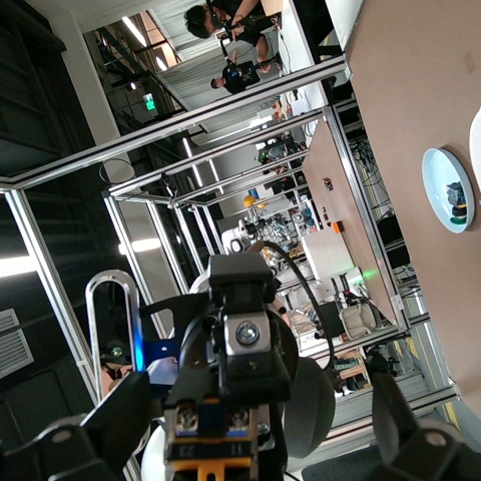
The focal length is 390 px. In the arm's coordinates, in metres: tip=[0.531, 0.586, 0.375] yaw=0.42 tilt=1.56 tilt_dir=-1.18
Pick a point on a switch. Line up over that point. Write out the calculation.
Switch: at (213, 441)
Spot straight below the gripper: (264, 383)
Offset right in the picture ≈ 0.014 m (as if seen from straight overhead; perspective puts the point's pixel left of the landing spot)
Offset up in the picture ≈ 0.005 m (as if seen from straight overhead; perspective puts the point's pixel below the landing spot)
Picture right, in the arm's axes = (cos(yaw), sin(yaw)) = (cos(0.42), sin(0.42)) = (0.913, 0.408)
Picture up, in the arm's axes = (-sin(yaw), cos(yaw)) = (-0.408, 0.913)
Move = offset right × picture right + offset up × picture up = 0.014 × (0.913, 0.408) + 0.005 × (-0.408, 0.913) = (0.011, 0.010) m
Target = tip + move = (0.531, 0.586) + (0.011, 0.010) = (0.542, 0.596) m
Length of the move = √(0.011² + 0.010²) = 0.015 m
Already lined up (within 0.02 m)? 0.015 < 0.02, so yes
